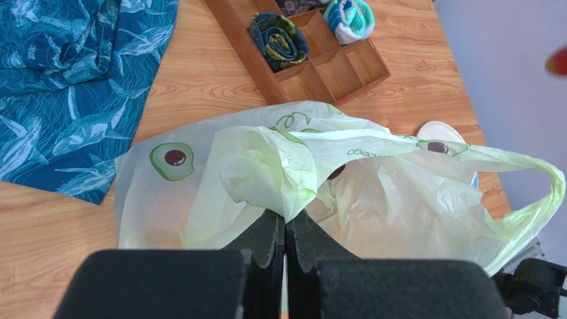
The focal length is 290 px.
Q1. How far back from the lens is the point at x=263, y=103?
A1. 48.2 cm

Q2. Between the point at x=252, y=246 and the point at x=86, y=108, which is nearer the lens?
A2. The point at x=252, y=246

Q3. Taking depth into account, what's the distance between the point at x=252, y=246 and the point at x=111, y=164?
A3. 33.1 cm

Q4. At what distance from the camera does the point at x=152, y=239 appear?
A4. 33.7 cm

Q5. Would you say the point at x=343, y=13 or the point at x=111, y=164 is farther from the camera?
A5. The point at x=343, y=13

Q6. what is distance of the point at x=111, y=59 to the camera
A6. 36.6 cm

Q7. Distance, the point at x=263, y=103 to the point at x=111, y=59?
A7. 22.2 cm

